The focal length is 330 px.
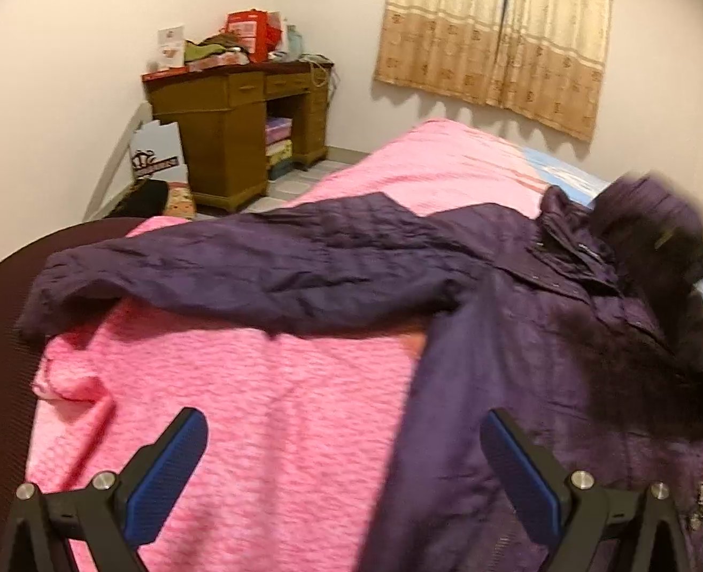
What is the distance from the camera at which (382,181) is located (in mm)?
496

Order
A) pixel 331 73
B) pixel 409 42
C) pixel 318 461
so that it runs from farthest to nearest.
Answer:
pixel 331 73, pixel 409 42, pixel 318 461

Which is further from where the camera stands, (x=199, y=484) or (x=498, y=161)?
(x=498, y=161)

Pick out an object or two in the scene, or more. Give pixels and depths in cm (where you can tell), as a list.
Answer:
- bed (254, 435): 15.8 cm
- nubbly pink blanket (297, 392): 19.6 cm
- large purple jacket (526, 360): 21.5 cm
- beige patterned curtain (494, 33)
- brown wooden desk (233, 130): 132.8 cm

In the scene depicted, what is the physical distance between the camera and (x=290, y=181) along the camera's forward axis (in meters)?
1.96

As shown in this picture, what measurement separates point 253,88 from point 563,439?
166.9 centimetres

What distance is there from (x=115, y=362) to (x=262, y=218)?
18.2cm

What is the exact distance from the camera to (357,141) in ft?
7.22

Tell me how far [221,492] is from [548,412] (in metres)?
0.21

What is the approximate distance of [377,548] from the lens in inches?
4.82

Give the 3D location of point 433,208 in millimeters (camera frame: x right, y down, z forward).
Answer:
(114, -108, 437)

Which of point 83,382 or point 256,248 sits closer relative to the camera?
point 83,382

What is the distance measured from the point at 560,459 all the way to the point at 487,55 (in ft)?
6.97

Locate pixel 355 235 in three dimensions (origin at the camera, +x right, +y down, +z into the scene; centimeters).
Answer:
(0.4, -4.4, 28.3)

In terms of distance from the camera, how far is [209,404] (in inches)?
6.55

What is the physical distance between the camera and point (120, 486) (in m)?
0.06

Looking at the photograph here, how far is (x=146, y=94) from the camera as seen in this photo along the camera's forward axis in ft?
4.05

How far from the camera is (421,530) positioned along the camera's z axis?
12.7 centimetres
